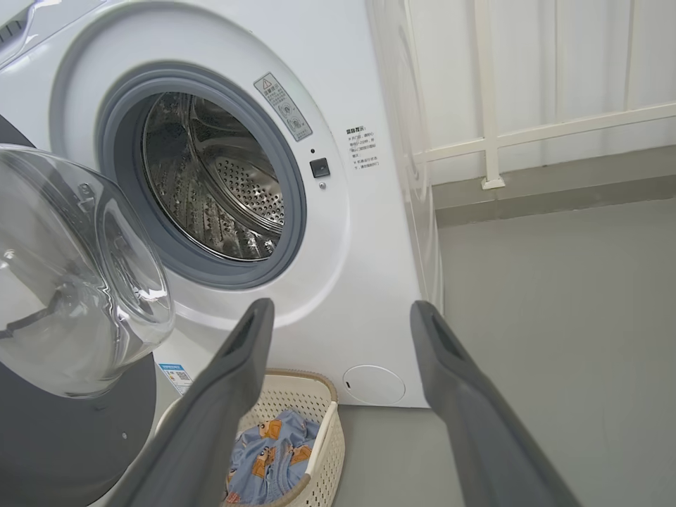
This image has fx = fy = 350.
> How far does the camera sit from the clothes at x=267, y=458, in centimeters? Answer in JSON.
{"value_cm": 52.4}
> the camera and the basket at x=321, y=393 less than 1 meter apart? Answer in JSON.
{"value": true}
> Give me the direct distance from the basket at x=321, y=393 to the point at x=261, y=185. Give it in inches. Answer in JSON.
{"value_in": 19.1}
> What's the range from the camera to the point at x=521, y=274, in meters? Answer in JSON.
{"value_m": 0.875}
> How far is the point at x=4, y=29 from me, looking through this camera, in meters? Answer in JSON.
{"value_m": 0.414}
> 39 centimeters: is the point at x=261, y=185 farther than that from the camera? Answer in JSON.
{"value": true}
